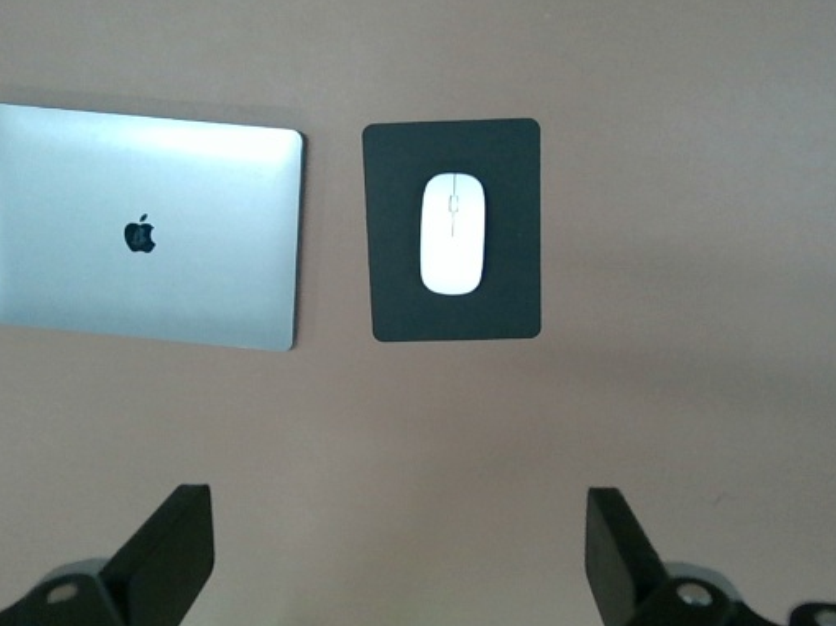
Compute the distance between the fingertips and the mouse seen at (450, 230). Roughly is fine.
44 centimetres
